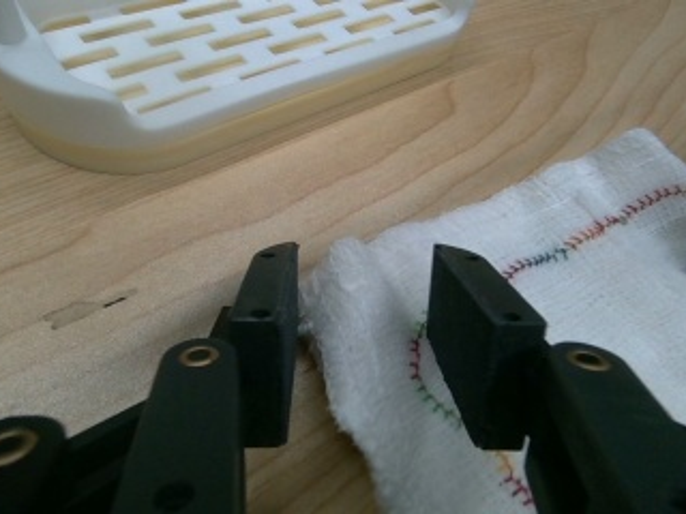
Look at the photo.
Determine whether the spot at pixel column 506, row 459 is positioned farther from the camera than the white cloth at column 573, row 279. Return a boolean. false
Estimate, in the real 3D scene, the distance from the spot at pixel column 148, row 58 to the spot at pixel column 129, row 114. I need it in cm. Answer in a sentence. Going straight from the spot at pixel column 148, row 58 to the spot at pixel column 129, row 114 covers 3.3cm.
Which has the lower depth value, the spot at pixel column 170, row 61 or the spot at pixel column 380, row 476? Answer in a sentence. Of the spot at pixel column 170, row 61 and the spot at pixel column 380, row 476, the one in front from the camera's view is the spot at pixel column 380, row 476.
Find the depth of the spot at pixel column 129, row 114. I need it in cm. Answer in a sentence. Judging by eye, the spot at pixel column 129, row 114 is 10.9cm from the camera.
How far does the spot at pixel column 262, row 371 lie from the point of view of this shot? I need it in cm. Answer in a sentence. The picture puts the spot at pixel column 262, row 371 at a depth of 7.1cm.
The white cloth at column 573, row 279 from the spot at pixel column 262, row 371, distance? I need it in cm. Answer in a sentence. Between the white cloth at column 573, row 279 and the spot at pixel column 262, row 371, the distance is 8.5cm.
